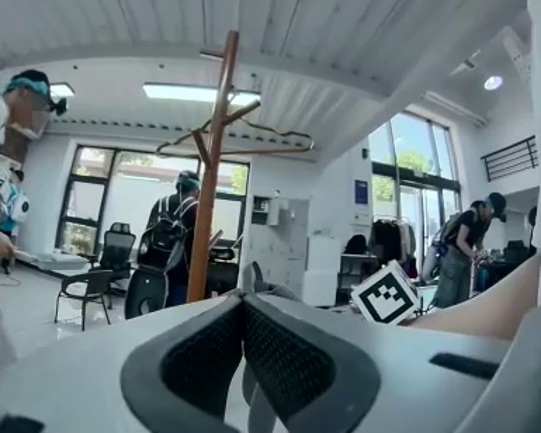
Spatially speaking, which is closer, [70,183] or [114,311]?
[114,311]

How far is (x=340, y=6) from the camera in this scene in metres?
1.209

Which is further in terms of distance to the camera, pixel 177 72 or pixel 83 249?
pixel 83 249

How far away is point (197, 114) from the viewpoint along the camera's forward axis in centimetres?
288.6

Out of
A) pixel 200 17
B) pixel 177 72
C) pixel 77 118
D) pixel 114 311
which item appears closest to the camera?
pixel 200 17

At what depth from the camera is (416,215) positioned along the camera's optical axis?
16.068 ft

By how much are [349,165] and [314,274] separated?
2.321 meters

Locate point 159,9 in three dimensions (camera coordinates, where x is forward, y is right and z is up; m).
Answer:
(1.132, -0.870, 1.743)

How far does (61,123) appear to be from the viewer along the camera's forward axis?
279.3cm

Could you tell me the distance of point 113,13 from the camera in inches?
41.06

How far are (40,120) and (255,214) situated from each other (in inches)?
185.06

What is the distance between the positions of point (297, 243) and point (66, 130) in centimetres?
489.8

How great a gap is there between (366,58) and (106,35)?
264.2 cm

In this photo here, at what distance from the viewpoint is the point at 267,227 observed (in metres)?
3.147

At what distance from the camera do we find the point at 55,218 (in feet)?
9.226

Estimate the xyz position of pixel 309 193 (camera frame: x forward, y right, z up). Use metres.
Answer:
(3.951, 0.733, 0.422)

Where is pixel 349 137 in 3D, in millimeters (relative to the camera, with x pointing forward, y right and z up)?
(2945, 1174, 1128)

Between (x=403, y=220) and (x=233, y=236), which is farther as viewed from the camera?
(x=403, y=220)

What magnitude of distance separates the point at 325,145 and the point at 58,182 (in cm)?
520.0

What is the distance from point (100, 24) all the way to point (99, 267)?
10.504 ft

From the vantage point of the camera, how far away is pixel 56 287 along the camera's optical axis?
7.624 ft

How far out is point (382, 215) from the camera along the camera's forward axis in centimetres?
450.4

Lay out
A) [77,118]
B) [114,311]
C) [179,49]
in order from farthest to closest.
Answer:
[77,118], [114,311], [179,49]
